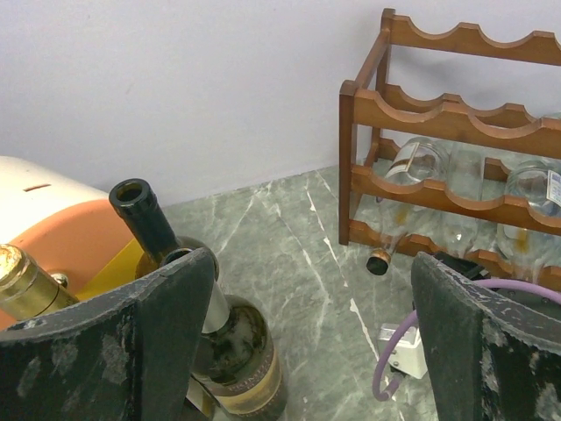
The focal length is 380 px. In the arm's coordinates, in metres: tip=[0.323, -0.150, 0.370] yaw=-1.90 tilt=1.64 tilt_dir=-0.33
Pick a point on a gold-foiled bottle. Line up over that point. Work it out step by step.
Gold-foiled bottle: pixel (4, 272)
Where the gripper would land: below the image
Error right in the image ≈ -0.162 m
Error up in the image ≈ 0.020 m
Image right, in the arm's axes = (cos(yaw), sin(yaw)) = (cos(-1.90), sin(-1.90)) = (-0.323, -0.946)
Image up, in the arm's axes = (-sin(yaw), cos(yaw)) = (0.946, -0.323)
Move = error right · image right + error up · image up = -0.162 · (-0.323, -0.946) + 0.020 · (0.946, -0.323) = (0.071, 0.147) m
New position = tip + move = (0.323, -0.150) + (0.071, 0.147) = (0.394, -0.003) m
Length of the move = √(0.071² + 0.147²) = 0.163 m
Lined up before moving (within 0.02 m)? 0.163 ≥ 0.02, so no
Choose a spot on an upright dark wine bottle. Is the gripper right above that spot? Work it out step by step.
Upright dark wine bottle: pixel (237, 350)
Where the gripper would land: below the image
Error right in the image ≈ -0.065 m
Error up in the image ≈ 0.034 m
Image right, in the arm's axes = (cos(yaw), sin(yaw)) = (cos(-1.90), sin(-1.90)) = (-0.323, -0.946)
Image up, in the arm's axes = (-sin(yaw), cos(yaw)) = (0.946, -0.323)
Move = error right · image right + error up · image up = -0.065 · (-0.323, -0.946) + 0.034 · (0.946, -0.323) = (0.053, 0.051) m
New position = tip + move = (0.323, -0.150) + (0.053, 0.051) = (0.376, -0.099) m
Length of the move = √(0.053² + 0.051²) = 0.074 m
Lined up (within 0.02 m)? 0.074 ≥ 0.02, so no
